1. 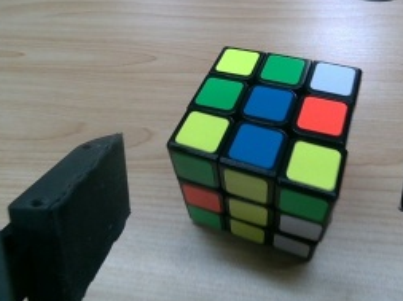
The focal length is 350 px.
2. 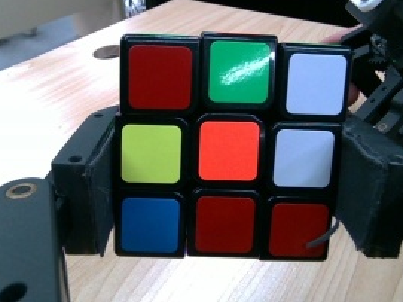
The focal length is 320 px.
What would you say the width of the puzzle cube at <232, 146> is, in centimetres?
5.9 cm
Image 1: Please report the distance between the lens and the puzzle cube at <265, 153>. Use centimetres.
It's 11.1 cm away.
